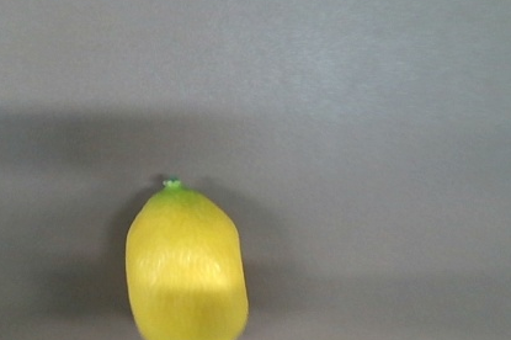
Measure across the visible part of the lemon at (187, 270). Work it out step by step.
True span ≈ 5.3 cm
Edge pixels: (127, 278), (241, 263)
Apparent span = √((241 - 127)² + (278 - 263)²) = 115 px
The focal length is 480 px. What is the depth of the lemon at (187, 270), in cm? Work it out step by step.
Distance = focal length × true span / apparent span = 480 × 5.3 / 115 = 22.1 cm
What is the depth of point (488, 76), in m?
0.24
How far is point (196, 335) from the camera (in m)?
0.21
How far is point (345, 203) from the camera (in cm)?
25.9
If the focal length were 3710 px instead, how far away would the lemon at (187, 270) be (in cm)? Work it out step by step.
Distance = focal length × true span / apparent span = 3710 × 5.3 / 115 = 171.0 cm
